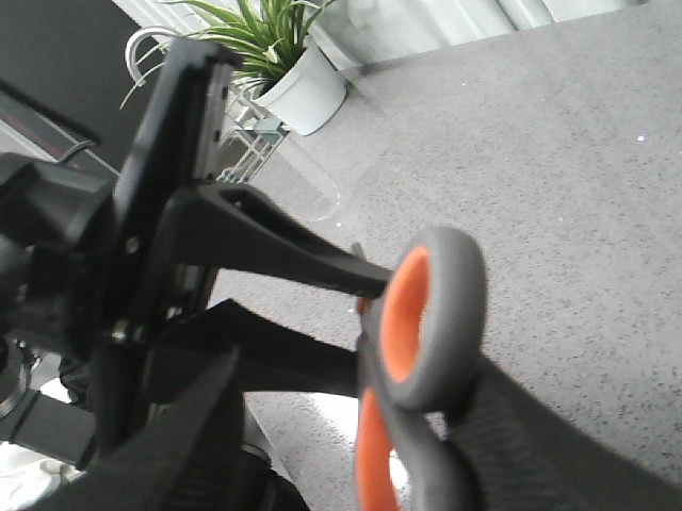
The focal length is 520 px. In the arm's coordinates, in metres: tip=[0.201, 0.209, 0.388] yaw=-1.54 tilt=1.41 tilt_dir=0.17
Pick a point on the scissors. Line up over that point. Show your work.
Scissors: at (443, 309)
Where the gripper would land: (373, 406)
Error right in the picture: about 0.034 m
Error up in the picture: about -0.014 m (as if seen from straight overhead; perspective puts the point's pixel above the landing spot)
Picture right, in the arm's axes = (cos(yaw), sin(yaw)) = (cos(-1.54), sin(-1.54)) = (0.031, -1.000)
Picture up, in the arm's axes = (-sin(yaw), cos(yaw)) = (1.000, 0.031)
Move = error right * picture right + error up * picture up = 0.034 * (0.031, -1.000) + (-0.014) * (1.000, 0.031) = (-0.013, -0.034) m
Target = tip + move = (0.201, 0.209) + (-0.013, -0.034) = (0.188, 0.175) m
Length of the move = sqrt((-0.013)^2 + (-0.034)^2) = 0.036 m
Lined up before the move (within 0.02 m)? 0.036 >= 0.02, so no
